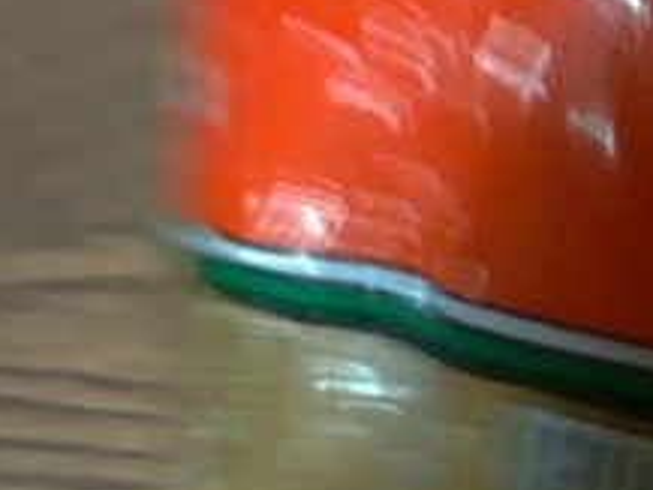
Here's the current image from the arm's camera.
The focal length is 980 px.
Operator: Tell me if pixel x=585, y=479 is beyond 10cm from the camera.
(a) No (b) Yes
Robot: (a) No
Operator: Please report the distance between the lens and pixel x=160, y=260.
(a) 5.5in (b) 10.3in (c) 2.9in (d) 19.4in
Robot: (a) 5.5in
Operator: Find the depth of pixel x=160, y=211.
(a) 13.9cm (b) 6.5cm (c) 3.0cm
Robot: (a) 13.9cm
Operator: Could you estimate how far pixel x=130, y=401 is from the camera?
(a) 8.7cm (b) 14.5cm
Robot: (b) 14.5cm
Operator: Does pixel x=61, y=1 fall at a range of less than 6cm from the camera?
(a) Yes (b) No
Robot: (b) No
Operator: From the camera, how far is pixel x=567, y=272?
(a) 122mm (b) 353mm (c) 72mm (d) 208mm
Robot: (c) 72mm
